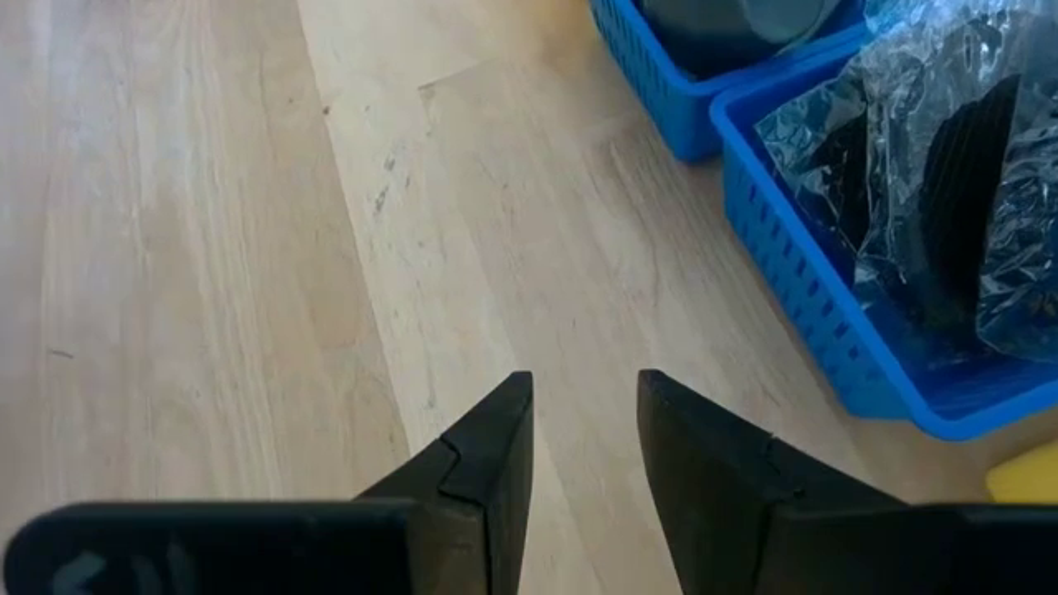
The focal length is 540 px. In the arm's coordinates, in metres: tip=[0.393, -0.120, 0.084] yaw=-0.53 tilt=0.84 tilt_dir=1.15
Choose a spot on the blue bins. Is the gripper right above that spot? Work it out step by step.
Blue bins: pixel (827, 265)
Where the gripper would land: (591, 464)
Error right in the image ≈ 0.065 m
Error up in the image ≈ 0.039 m
Image right, in the arm's axes = (cos(yaw), sin(yaw)) = (cos(-0.53), sin(-0.53)) = (0.863, -0.506)
Image up, in the arm's axes = (-sin(yaw), cos(yaw)) = (0.506, 0.863)
Move = error right · image right + error up · image up = 0.065 · (0.863, -0.506) + 0.039 · (0.506, 0.863) = (0.076, 0.001) m
Goal = tip + move = (0.393, -0.120) + (0.076, 0.001) = (0.469, -0.119) m
Length of the move = √(0.076² + 0.001²) = 0.076 m
Lined up (within 0.02 m)? 0.076 ≥ 0.02, so no
